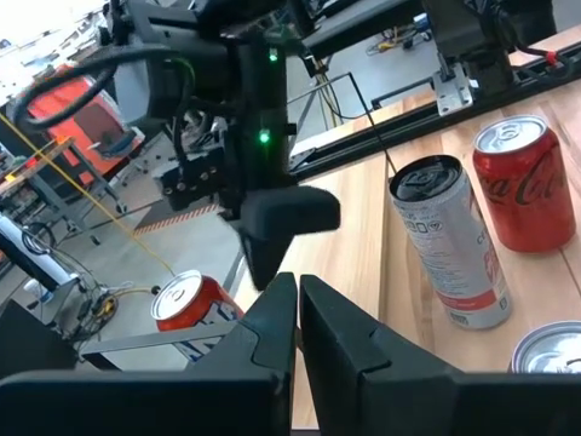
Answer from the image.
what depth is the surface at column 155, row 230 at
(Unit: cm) The surface at column 155, row 230 lies at roughly 353.3 centimeters from the camera.
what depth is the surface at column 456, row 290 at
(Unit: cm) The surface at column 456, row 290 lies at roughly 33.5 centimeters from the camera.
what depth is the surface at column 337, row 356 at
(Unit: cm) The surface at column 337, row 356 lies at roughly 6.9 centimeters from the camera.
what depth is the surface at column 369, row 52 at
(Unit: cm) The surface at column 369, row 52 lies at roughly 403.6 centimeters from the camera.
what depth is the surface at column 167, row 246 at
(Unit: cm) The surface at column 167, row 246 lies at roughly 313.0 centimeters from the camera.
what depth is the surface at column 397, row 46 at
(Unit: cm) The surface at column 397, row 46 lies at roughly 379.7 centimeters from the camera.
